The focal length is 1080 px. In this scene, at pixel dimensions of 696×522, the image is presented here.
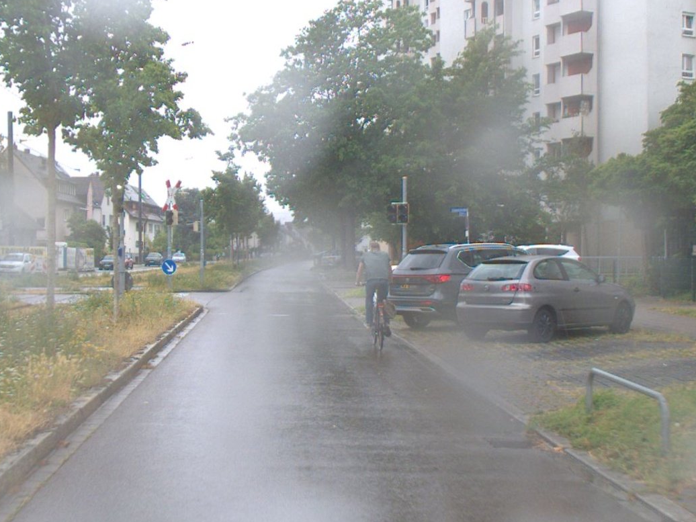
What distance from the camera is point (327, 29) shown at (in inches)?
2370

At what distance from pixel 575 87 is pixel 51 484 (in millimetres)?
68939

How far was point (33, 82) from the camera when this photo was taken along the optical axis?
13.8 m

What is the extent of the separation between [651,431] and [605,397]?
184 centimetres

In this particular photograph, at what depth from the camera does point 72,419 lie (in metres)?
9.10

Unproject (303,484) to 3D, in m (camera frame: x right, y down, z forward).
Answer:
(-0.30, 1.44, 7.32)

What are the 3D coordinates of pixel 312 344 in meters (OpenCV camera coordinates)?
(-0.59, 1.32, 18.02)

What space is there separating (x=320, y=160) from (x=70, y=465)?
173ft

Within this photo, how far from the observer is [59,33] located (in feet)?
45.8

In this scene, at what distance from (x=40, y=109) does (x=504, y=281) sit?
8.44 meters

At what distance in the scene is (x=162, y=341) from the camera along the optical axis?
17.1m

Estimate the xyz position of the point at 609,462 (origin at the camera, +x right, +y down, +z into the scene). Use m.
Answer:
(1.98, 1.46, 8.34)

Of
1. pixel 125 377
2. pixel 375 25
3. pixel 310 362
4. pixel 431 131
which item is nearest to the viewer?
pixel 125 377

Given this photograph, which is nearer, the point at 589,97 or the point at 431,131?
the point at 431,131

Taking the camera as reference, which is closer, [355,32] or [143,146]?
[143,146]

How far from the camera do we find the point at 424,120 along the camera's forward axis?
56069 mm

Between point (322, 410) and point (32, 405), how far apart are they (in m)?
3.07

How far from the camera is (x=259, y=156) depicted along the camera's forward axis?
5881cm

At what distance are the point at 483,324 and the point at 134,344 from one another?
6.31 metres

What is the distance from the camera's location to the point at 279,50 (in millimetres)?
61631

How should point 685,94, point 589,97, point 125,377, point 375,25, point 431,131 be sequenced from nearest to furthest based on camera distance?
point 125,377 → point 431,131 → point 375,25 → point 685,94 → point 589,97

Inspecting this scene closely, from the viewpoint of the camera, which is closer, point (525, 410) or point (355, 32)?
point (525, 410)

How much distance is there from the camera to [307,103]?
58272 millimetres
